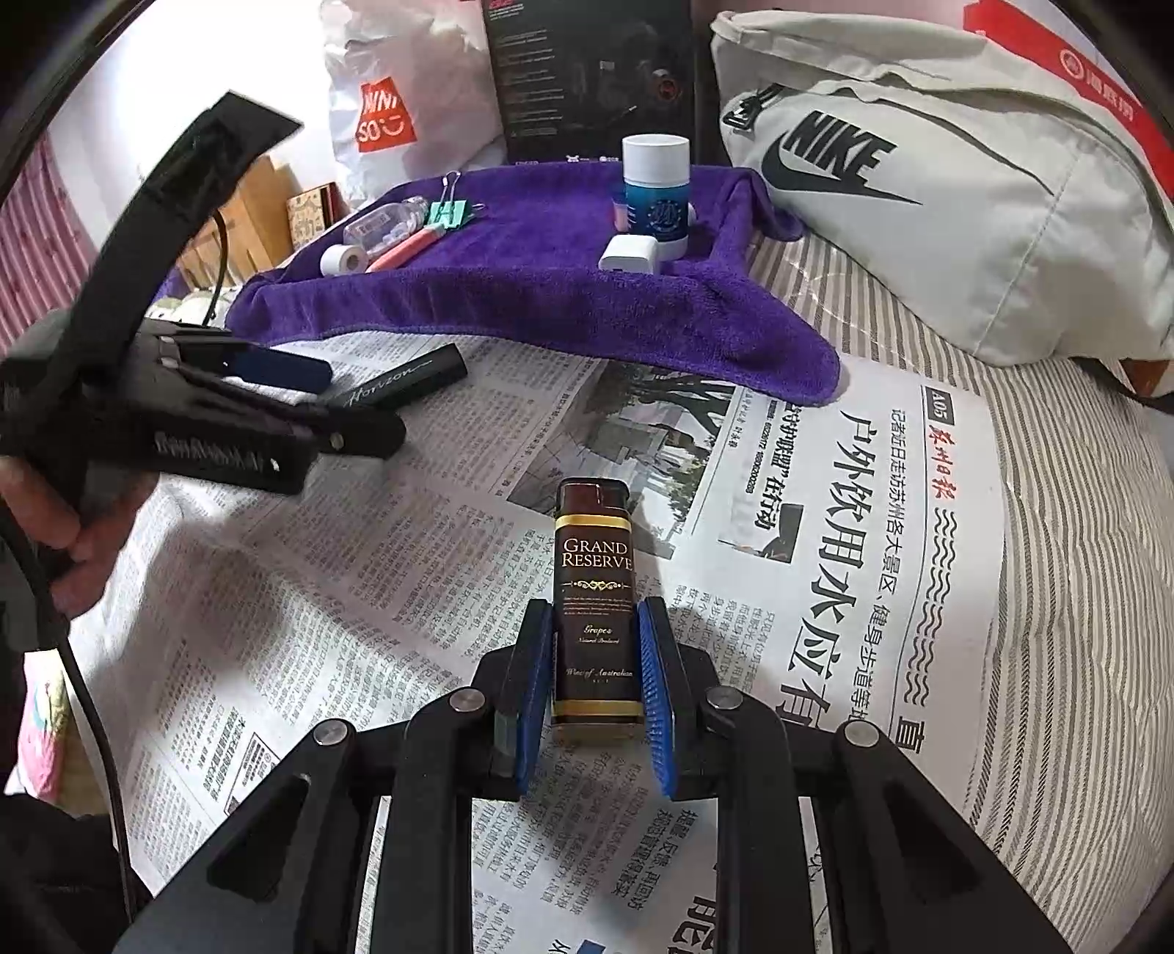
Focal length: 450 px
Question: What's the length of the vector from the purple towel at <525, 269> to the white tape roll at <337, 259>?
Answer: 0.197 metres

